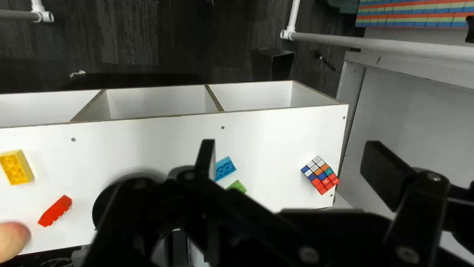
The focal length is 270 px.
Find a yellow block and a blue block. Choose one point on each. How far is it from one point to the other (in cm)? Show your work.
Yellow block: pixel (13, 162), depth ≈ 50.9 cm
Blue block: pixel (224, 165), depth ≈ 62.3 cm
Offset across the image ≈ 38.8 cm
Depth offset = 62.3 - 50.9 = 11.4 cm
Total distance = √(offset across the image² + depth offset²) = √(38.8² + 11.4²) = 40.4 cm
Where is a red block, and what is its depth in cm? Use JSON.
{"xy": [60, 207], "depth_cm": 57.4}
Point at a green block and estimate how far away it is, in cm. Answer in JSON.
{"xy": [236, 183], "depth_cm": 65.5}
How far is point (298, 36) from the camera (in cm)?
140.0
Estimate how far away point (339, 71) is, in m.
1.633
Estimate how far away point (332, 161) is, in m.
0.693
